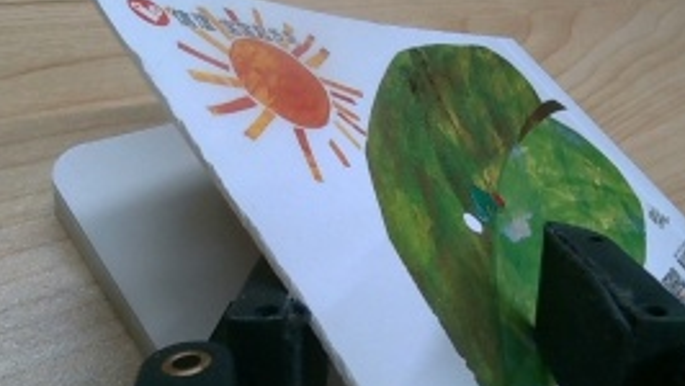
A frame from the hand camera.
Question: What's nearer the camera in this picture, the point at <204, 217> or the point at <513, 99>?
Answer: The nearer one is the point at <204, 217>.

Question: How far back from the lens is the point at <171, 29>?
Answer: Estimated at 93 mm.

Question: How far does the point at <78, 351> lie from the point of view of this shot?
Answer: The depth is 109 mm.

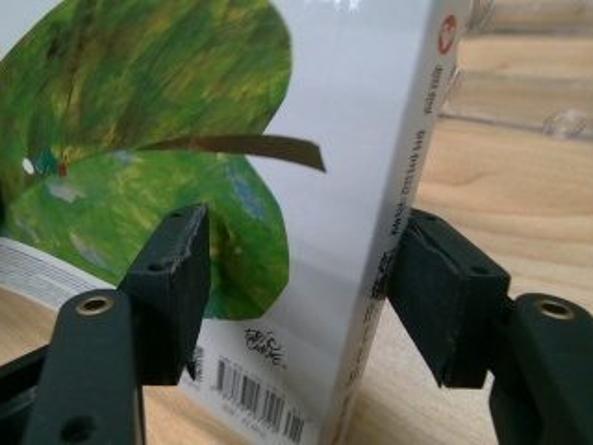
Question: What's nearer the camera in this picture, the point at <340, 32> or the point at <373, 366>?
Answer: The nearer one is the point at <340, 32>.

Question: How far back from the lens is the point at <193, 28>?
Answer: Estimated at 84 mm.

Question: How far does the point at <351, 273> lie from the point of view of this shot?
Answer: The depth is 84 mm.

